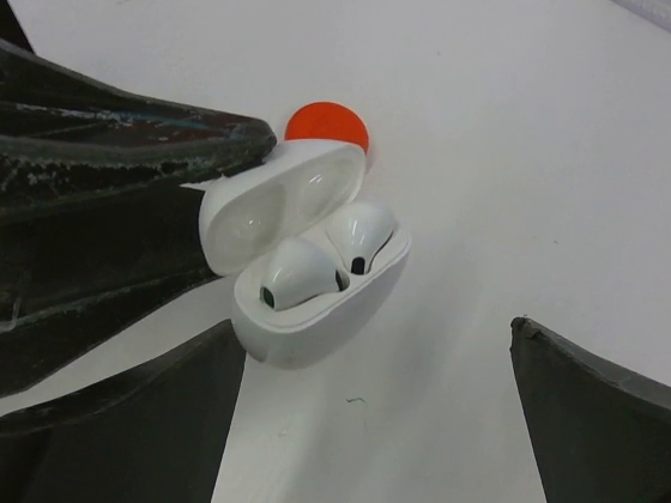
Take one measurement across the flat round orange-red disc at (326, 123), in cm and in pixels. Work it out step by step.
Real span ≈ 4.5 cm
Endpoints: (290, 118), (367, 130)
Span in the image = √((367 − 290)² + (130 − 118)²) = 78 px
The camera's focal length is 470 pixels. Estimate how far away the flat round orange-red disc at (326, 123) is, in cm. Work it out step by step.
Distance from the camera = focal length × real span ÷ span in the image = 470 × 4.5 ÷ 78 = 27.1 cm
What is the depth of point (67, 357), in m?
0.11
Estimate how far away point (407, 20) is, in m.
0.34
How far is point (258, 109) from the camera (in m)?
0.29
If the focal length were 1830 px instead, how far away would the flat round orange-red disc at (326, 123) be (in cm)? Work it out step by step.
Distance from the camera = focal length × real span ÷ span in the image = 1830 × 4.5 ÷ 78 = 105.6 cm
